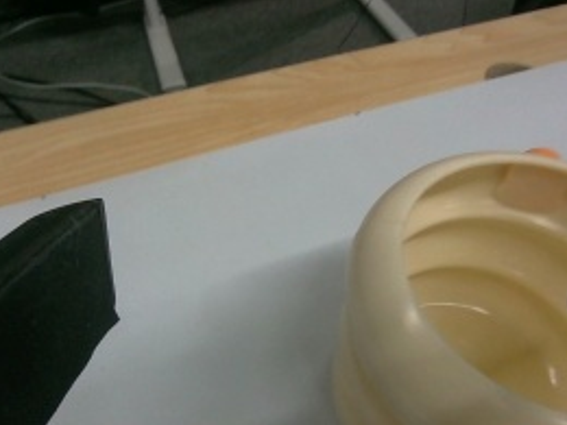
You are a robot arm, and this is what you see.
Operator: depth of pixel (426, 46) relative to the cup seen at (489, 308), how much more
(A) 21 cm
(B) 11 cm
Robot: (A) 21 cm
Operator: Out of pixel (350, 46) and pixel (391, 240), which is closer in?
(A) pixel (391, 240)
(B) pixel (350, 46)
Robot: (A) pixel (391, 240)
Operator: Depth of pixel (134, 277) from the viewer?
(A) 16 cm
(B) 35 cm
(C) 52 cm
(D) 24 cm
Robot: (D) 24 cm
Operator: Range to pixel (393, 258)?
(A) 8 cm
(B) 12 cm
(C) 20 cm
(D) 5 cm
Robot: (B) 12 cm
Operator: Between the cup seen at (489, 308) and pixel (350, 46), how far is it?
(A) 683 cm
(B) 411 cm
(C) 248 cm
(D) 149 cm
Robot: (D) 149 cm
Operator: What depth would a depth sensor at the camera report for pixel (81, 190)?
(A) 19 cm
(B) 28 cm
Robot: (B) 28 cm
